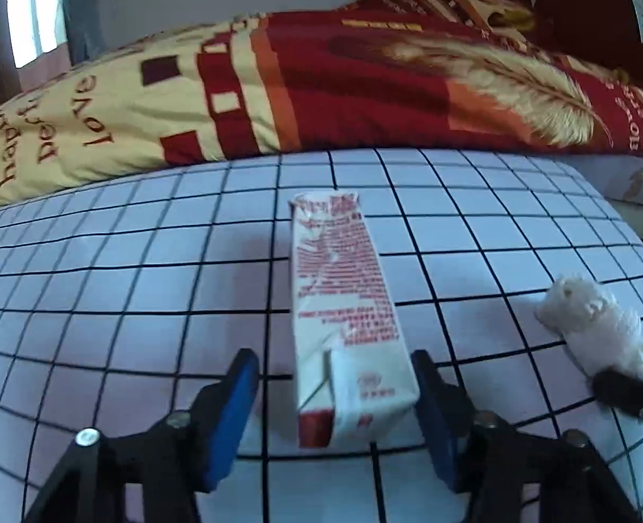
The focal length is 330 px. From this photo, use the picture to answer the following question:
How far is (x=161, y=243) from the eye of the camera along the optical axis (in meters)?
0.21

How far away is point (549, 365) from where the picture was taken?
13.6 centimetres

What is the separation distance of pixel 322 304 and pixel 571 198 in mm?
300

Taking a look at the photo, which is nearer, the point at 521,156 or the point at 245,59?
the point at 245,59

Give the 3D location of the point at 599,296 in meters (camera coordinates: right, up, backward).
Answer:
(0.139, -0.016, -0.118)

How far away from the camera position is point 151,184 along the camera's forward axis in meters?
0.27

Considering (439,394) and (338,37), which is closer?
(439,394)

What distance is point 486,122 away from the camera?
29.4 cm

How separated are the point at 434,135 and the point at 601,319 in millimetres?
245

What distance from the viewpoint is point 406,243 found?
8.08 inches

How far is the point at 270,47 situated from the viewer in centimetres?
28.6

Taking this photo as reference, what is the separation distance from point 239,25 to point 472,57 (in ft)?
1.61

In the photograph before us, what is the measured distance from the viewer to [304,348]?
0.309ft

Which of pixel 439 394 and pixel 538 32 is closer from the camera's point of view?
pixel 439 394

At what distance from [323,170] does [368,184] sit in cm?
4.2

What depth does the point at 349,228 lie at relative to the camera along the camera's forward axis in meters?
0.14

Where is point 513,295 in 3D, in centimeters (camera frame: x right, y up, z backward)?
(11.6, -2.0, -17.2)
